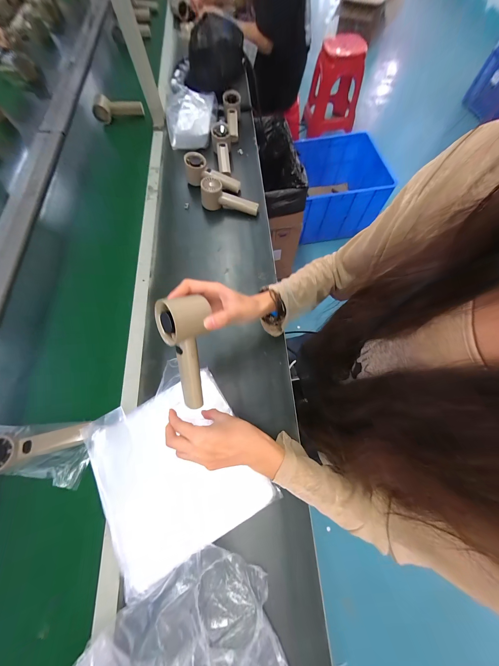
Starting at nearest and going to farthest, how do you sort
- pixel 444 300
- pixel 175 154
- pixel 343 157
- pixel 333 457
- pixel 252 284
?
pixel 444 300 → pixel 333 457 → pixel 252 284 → pixel 175 154 → pixel 343 157

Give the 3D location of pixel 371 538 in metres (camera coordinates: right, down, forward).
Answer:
(0.164, 0.275, 0.297)

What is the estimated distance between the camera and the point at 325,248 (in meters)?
1.473

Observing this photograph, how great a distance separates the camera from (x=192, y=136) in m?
0.663

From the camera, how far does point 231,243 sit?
57.8cm

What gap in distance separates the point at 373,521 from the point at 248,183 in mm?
900

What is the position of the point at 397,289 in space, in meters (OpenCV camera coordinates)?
(0.146, -0.043, 0.218)

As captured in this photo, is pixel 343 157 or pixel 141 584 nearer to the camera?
pixel 141 584

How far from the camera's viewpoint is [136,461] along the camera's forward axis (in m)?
0.376

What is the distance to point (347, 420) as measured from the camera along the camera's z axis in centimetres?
28.2

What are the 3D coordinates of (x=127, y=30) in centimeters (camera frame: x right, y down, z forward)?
(-29.0, -72.0, 52.8)

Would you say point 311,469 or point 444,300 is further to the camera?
point 311,469

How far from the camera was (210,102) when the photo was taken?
2.416 ft

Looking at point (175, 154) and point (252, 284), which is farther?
point (175, 154)

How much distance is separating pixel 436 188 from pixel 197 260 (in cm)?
45.9

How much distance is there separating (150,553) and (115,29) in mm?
1592

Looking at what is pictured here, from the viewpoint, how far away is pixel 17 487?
373 mm

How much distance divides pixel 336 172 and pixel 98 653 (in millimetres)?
2059

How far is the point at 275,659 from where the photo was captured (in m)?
0.311

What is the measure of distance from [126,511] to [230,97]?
109.1 cm

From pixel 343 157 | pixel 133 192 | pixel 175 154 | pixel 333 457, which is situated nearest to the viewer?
pixel 333 457

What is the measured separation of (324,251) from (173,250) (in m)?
1.217

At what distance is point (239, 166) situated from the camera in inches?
27.98
